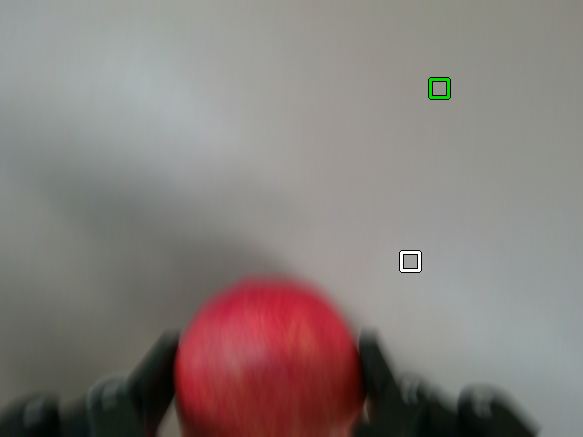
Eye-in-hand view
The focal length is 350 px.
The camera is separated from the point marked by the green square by 0.210 metres.
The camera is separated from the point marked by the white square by 0.203 metres.
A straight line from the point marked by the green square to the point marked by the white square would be 0.106 metres long.
